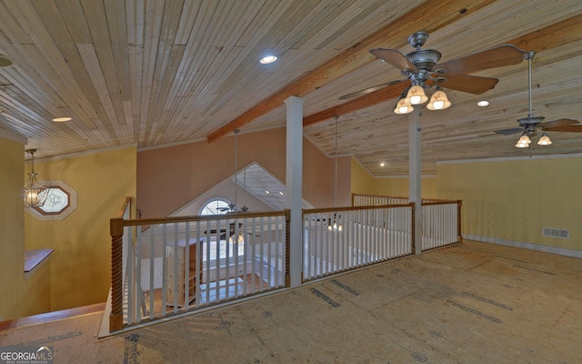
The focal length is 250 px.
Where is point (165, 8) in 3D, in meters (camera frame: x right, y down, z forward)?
(-0.61, -0.84, 1.20)

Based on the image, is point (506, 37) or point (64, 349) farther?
point (506, 37)

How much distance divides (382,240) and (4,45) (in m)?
4.58

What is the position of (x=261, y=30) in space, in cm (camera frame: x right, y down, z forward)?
(-19, -100, 162)

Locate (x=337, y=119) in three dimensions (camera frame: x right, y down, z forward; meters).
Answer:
(1.12, -1.49, 5.89)

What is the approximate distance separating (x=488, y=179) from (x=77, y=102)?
756 centimetres

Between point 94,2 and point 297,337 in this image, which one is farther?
point 297,337

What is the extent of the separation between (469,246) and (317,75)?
16.9ft

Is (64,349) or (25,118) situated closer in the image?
(64,349)

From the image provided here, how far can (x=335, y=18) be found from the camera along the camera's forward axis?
67.2 inches

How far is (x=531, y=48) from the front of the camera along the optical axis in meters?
2.39

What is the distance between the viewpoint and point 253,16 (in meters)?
1.45

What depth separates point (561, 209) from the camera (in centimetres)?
484

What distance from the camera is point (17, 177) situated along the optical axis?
11.4 feet

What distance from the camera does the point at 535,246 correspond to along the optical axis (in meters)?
5.15

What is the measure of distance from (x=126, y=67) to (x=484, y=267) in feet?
17.7

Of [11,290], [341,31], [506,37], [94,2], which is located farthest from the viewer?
[11,290]

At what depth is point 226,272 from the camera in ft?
9.24

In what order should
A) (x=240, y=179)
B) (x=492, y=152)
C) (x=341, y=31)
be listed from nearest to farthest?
(x=341, y=31)
(x=492, y=152)
(x=240, y=179)

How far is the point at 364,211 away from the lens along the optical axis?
422 cm

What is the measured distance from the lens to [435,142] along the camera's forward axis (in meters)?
5.73

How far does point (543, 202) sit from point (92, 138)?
8.50 metres

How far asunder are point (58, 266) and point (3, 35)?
5.58 metres
